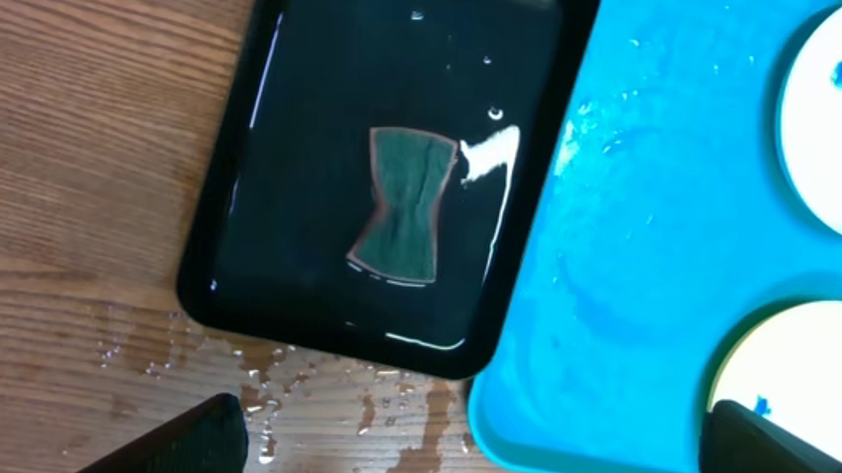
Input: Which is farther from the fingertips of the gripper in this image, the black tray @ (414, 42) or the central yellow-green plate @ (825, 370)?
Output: central yellow-green plate
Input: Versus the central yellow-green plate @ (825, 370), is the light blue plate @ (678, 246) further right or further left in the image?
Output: left
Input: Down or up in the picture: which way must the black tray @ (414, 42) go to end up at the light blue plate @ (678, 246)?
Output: down
